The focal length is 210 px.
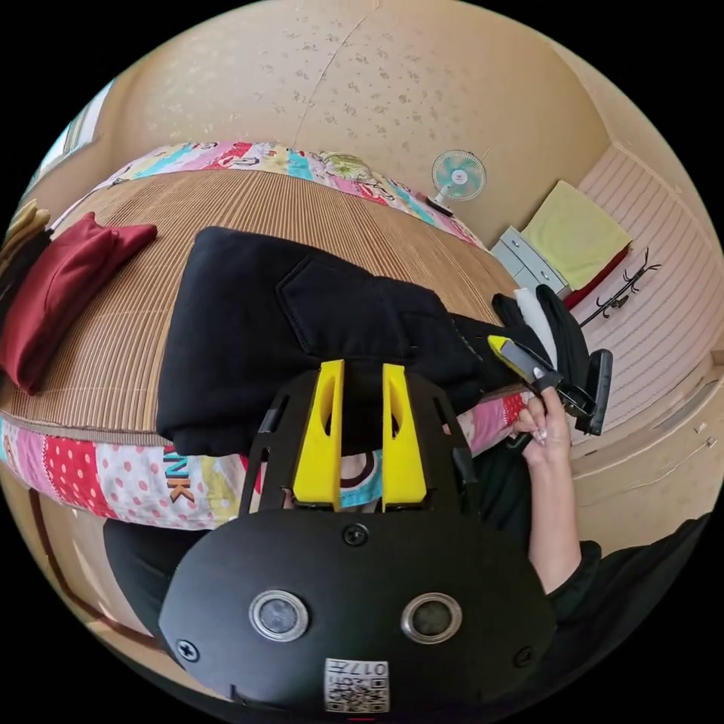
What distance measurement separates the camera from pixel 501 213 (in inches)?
66.99

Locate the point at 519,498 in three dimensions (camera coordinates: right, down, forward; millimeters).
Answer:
(322, 267, 324)

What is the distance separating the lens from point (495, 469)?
15.45 inches

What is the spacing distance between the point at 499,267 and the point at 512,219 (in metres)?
1.604

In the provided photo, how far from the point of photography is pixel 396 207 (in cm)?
87.1

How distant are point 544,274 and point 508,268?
1.405 ft

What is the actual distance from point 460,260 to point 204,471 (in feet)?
3.316

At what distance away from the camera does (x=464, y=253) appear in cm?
89.4

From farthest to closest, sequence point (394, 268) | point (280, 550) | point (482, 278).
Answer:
point (482, 278), point (394, 268), point (280, 550)

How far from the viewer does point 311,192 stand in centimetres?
57.9

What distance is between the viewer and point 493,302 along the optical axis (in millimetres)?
658

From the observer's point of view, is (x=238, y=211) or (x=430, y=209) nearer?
(x=238, y=211)

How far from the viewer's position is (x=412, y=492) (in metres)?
0.063

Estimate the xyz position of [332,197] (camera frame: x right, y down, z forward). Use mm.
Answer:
(-123, -637, 629)

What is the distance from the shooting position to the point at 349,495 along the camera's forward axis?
214 mm

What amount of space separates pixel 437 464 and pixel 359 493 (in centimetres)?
18.7

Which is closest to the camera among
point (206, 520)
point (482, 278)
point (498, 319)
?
point (206, 520)

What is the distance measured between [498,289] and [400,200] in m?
0.784

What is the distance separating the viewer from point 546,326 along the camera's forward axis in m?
0.550

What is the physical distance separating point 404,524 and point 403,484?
0.018m

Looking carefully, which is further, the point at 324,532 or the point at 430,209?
the point at 430,209

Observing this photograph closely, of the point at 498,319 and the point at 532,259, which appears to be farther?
the point at 532,259

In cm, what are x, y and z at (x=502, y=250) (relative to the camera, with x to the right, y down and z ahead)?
(162.0, -140.2, 196.6)
